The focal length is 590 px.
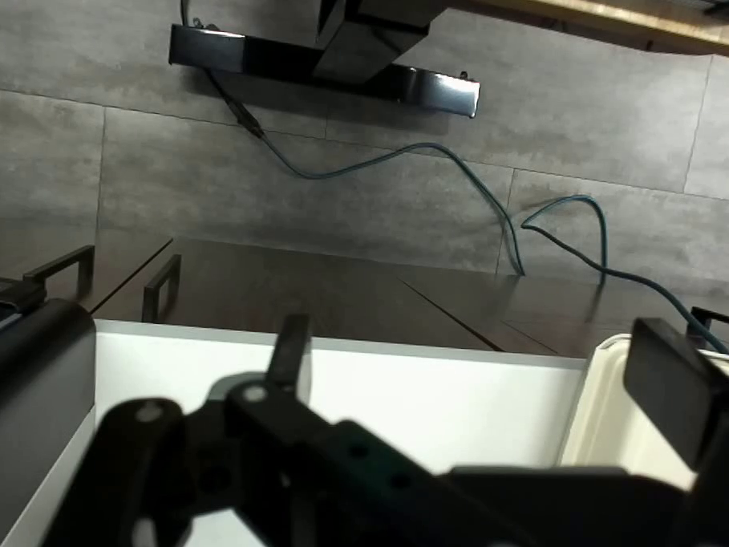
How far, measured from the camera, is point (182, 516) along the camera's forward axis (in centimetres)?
11.1

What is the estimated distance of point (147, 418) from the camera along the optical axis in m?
0.104

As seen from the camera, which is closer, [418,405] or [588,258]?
[418,405]

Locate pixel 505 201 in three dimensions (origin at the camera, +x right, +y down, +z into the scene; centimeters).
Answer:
(32.6, -16.6, 136.6)

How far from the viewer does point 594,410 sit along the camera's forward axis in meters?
0.488

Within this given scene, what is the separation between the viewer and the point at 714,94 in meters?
1.411

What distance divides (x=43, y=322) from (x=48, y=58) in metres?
0.972

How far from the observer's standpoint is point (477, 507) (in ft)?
0.251

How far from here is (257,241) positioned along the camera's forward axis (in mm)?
1248

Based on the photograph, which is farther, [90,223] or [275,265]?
[90,223]

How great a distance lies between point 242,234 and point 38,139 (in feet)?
1.413

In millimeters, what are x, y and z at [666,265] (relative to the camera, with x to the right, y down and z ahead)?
(748, -21, 1469)

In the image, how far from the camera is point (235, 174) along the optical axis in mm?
1224

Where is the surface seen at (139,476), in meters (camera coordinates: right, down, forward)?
(-0.035, 0.031, 0.090)

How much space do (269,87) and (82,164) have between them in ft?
1.328

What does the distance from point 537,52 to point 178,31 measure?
2.508 ft

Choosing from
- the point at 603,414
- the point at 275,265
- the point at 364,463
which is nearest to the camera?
the point at 364,463

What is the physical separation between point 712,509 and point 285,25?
1.231 metres

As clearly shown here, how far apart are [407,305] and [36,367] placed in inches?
20.06

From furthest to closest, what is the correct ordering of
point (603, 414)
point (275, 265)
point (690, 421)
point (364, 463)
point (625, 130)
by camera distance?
point (625, 130) → point (275, 265) → point (603, 414) → point (690, 421) → point (364, 463)

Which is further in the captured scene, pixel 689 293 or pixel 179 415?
pixel 689 293

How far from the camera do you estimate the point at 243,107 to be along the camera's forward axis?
121.1cm

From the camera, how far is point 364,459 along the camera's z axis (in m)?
0.089
